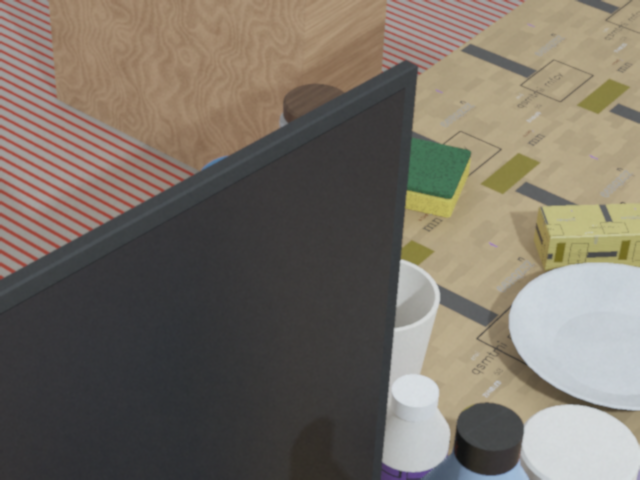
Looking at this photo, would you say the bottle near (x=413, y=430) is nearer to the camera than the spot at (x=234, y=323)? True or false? false
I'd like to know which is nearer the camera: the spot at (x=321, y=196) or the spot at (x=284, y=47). the spot at (x=321, y=196)
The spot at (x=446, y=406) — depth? 1.102 metres
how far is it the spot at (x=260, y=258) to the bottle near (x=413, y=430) 0.309 metres
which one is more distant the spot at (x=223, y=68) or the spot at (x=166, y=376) the spot at (x=223, y=68)
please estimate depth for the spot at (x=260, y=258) 0.668 metres
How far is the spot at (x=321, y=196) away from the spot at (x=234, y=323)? 0.071 metres
